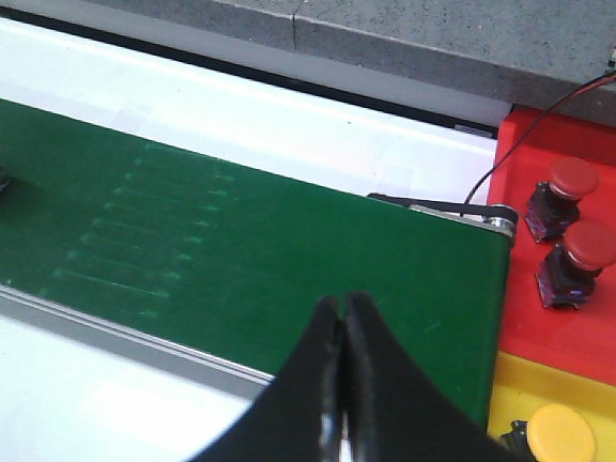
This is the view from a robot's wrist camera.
Trimming the image upward from its lower edge, which of the yellow button at (559, 435) or the red button at (593, 245) is the last to be trimmed off?
Answer:
The red button
After mirroring the image left-to-right, on which side of the gripper, left or right, would the yellow button at (559, 435) sit?
Answer:
Left
